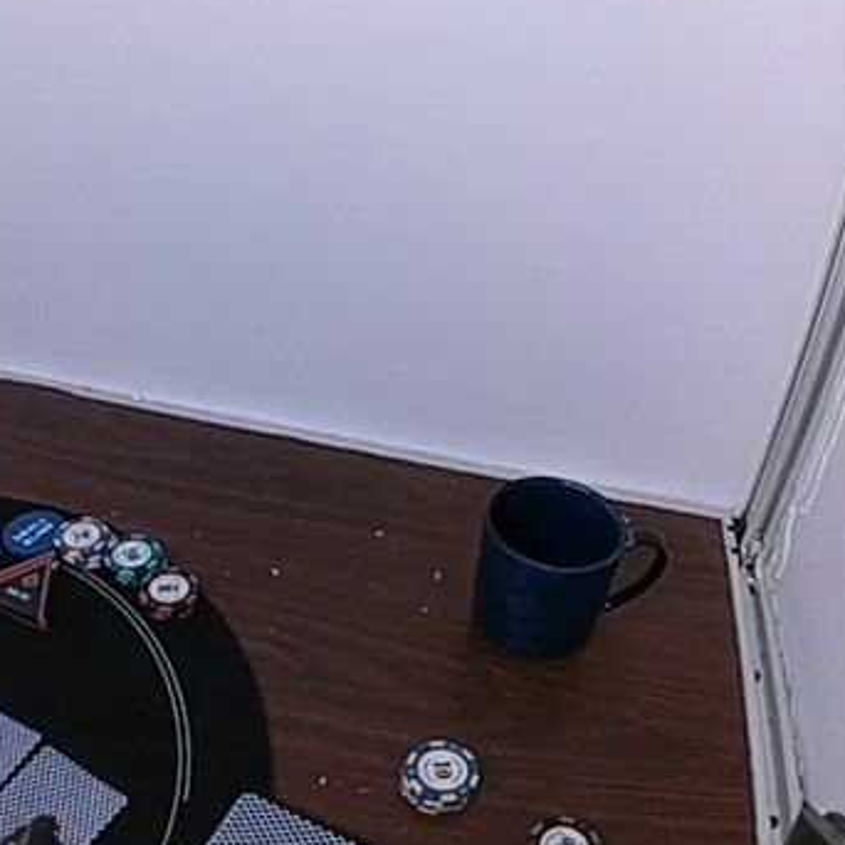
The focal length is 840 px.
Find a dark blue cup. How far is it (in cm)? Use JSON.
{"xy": [559, 586], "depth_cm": 47.7}
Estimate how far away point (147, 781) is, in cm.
41.1
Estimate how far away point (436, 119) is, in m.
0.576
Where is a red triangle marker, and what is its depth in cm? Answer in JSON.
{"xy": [21, 589], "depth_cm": 51.2}
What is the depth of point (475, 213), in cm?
60.7
